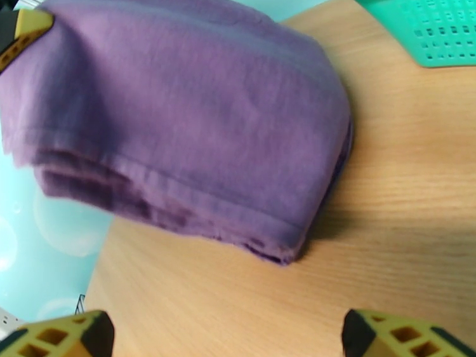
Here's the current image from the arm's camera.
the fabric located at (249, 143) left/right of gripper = right
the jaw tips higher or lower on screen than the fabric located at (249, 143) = lower
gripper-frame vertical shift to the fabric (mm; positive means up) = 41
